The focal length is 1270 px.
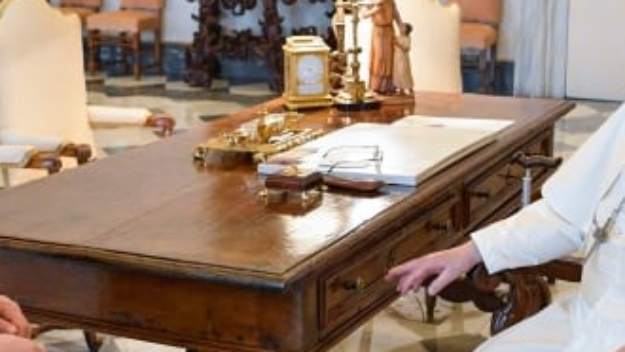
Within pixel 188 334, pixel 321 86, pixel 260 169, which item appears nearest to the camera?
pixel 188 334

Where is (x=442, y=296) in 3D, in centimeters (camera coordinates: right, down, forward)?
(46, 43, 452)

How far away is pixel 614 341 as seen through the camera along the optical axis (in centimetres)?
243

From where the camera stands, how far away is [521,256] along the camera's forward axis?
271cm

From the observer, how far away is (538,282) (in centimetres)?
286

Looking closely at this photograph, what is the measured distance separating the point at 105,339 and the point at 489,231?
204 centimetres

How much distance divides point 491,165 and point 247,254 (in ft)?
3.75

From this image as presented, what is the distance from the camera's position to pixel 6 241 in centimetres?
248

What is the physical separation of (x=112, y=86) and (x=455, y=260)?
24.9 feet

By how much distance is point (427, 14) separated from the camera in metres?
4.95

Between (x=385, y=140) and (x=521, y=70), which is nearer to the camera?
(x=385, y=140)

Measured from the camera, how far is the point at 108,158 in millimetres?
3267

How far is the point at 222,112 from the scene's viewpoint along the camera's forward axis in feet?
28.7

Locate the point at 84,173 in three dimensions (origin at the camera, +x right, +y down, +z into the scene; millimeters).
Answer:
(-562, -7, 3091)

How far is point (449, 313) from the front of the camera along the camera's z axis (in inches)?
182

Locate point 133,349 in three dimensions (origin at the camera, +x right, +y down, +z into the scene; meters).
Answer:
(-0.61, 0.59, 4.27)

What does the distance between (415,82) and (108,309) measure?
2.66 m

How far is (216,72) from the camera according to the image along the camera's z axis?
1012 centimetres

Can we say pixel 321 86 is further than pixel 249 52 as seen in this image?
No

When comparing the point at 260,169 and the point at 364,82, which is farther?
the point at 364,82

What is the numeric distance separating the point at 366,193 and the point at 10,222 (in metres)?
0.78

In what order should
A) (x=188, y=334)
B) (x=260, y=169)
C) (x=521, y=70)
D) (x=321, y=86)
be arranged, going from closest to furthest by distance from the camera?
(x=188, y=334) → (x=260, y=169) → (x=321, y=86) → (x=521, y=70)

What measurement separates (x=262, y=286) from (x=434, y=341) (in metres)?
2.14
